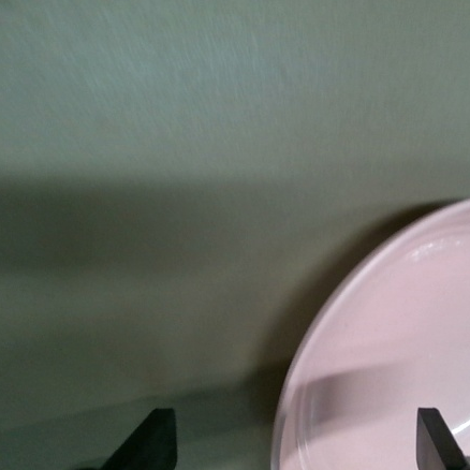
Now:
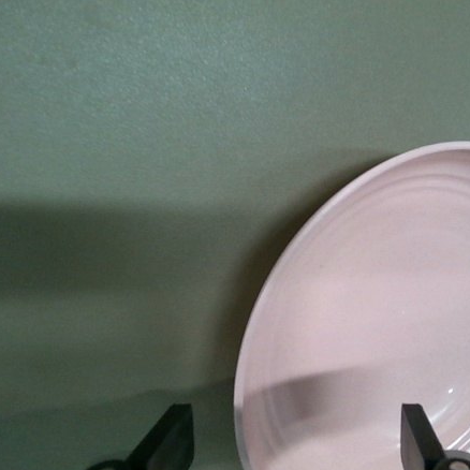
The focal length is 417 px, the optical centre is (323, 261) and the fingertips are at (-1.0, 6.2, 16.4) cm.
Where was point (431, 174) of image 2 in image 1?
out of view
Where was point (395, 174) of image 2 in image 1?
[440, 223]
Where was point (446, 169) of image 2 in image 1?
out of view
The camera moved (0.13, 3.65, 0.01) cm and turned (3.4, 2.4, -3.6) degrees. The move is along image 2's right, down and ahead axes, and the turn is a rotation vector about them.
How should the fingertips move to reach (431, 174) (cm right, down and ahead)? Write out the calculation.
In image 1: out of view, so can't triangulate
Estimated depth ~ 18.2 cm
Right of the camera = (x - centre x) * depth / focal length = (431 - 323) * 18.2 / 417 = 4.7 cm
Down from the camera = (y - centre y) * depth / focal length = (174 - 261) * 18.2 / 417 = -3.8 cm
From the fingertips = (right, down, depth) - fingertips = (4.7, -3.8, 18.2) - (-1.0, 6.2, 16.4) = (5.7, -10.0, 1.8) cm
Would closing now pinch that exact spot? no
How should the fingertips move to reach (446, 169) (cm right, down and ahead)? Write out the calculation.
In image 1: out of view, so can't triangulate
Estimated depth ~ 18.1 cm
Right of the camera = (x - centre x) * depth / focal length = (446 - 323) * 18.1 / 417 = 5.3 cm
Down from the camera = (y - centre y) * depth / focal length = (169 - 261) * 18.1 / 417 = -4.0 cm
From the fingertips = (right, down, depth) - fingertips = (5.3, -4.0, 18.1) - (-1.0, 6.2, 16.4) = (6.3, -10.2, 1.7) cm
Would closing now pinch that exact spot? no
